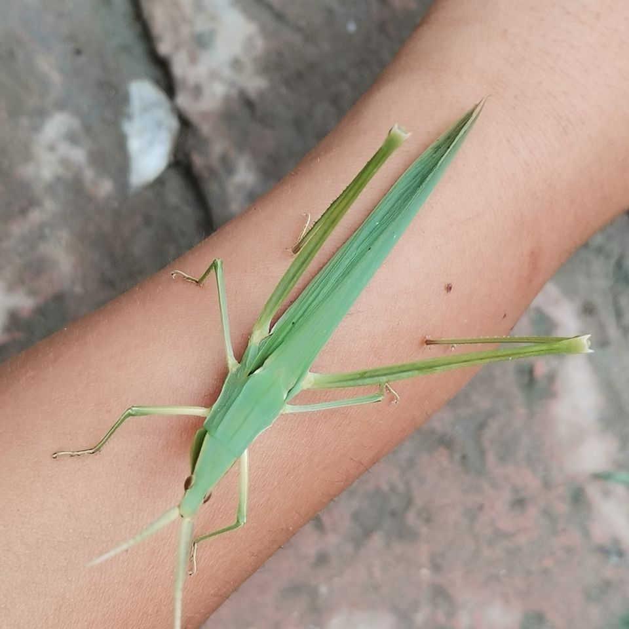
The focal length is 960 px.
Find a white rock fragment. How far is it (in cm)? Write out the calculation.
Location: (148, 131)
Endpoints: (147, 185), (151, 81)
Span in pixels = √((151 − 147)² + (185 − 81)²) = 104 px
Real span ≈ 2.6 cm
Depth = focal length × real span / span in pixels = 960 × 2.6 / 104 = 24.0 cm
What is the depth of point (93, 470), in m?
0.17
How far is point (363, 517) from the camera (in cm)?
24.0
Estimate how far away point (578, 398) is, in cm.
24.5
